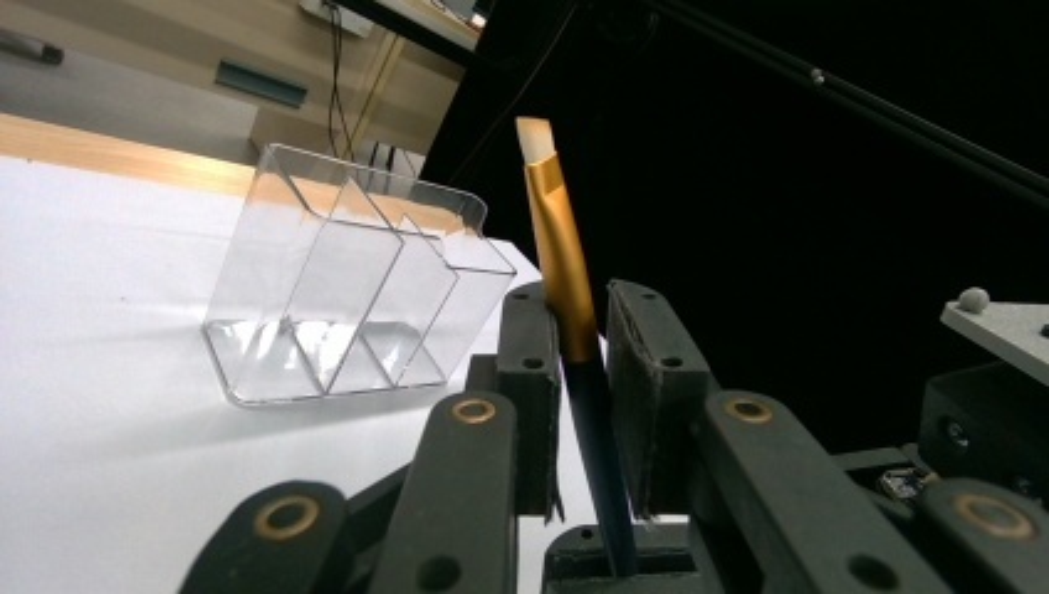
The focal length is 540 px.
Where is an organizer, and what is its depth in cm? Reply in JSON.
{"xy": [364, 278], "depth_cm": 22.6}
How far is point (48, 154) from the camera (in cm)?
33.2
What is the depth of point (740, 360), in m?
1.014
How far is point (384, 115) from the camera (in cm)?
149.7
